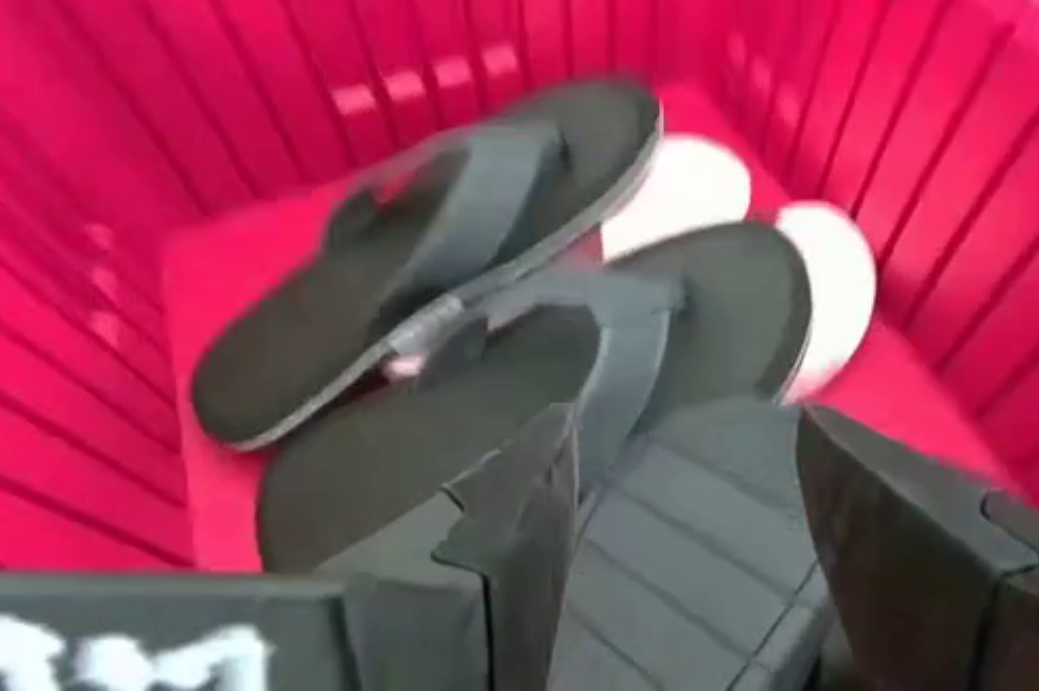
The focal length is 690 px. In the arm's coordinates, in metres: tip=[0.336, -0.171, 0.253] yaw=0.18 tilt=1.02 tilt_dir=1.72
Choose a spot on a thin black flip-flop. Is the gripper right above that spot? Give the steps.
Thin black flip-flop: at (524, 179)
Where the gripper would land: (624, 641)
Error right in the picture ≈ -0.051 m
Error up in the picture ≈ 0.197 m
Picture right, in the arm's axes = (cos(yaw), sin(yaw)) = (cos(0.18), sin(0.18)) = (0.984, 0.179)
Picture up, in the arm's axes = (-sin(yaw), cos(yaw)) = (-0.179, 0.984)
Move = error right * picture right + error up * picture up = -0.051 * (0.984, 0.179) + 0.197 * (-0.179, 0.984) = (-0.085, 0.185) m
Target = tip + move = (0.336, -0.171) + (-0.085, 0.185) = (0.251, 0.014) m
Length of the move = sqrt((-0.085)^2 + 0.185^2) = 0.204 m
Lined up (within 0.02 m)? 0.204 >= 0.02, so no
